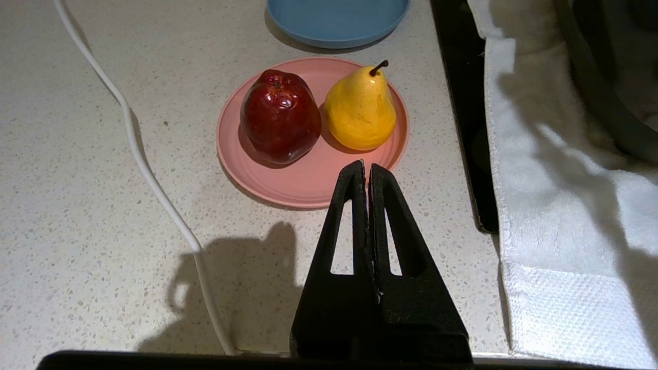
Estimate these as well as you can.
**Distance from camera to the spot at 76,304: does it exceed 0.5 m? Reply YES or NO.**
NO

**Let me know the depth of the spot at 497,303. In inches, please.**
10.6 in

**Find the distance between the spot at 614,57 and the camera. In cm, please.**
29.9 cm

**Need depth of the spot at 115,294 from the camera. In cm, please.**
28.5 cm

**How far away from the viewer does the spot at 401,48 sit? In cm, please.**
42.3 cm

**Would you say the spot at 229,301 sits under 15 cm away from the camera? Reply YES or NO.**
NO

